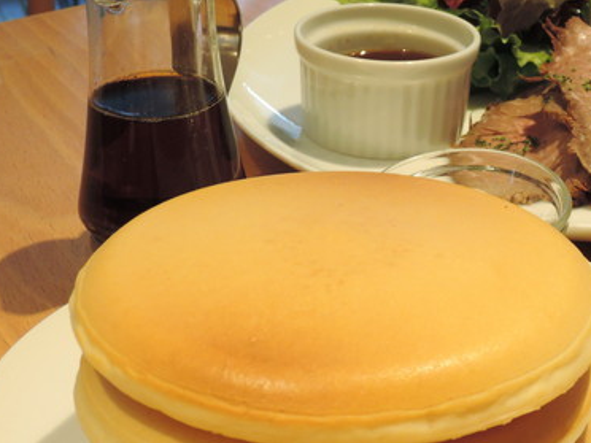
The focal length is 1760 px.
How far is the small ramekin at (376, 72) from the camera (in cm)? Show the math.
Edges: (294, 42), (480, 42)
Real span: about 7.0 cm
Span in the image = 480 - 294 = 186 px
Depth = focal length * real span / span in the image = 1760 * 7.0 / 186 = 66.2 cm
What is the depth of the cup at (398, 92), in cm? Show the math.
Edges: (294, 42), (480, 42)
Real span: about 7.0 cm
Span in the image = 480 - 294 = 186 px
Depth = focal length * real span / span in the image = 1760 * 7.0 / 186 = 66.2 cm
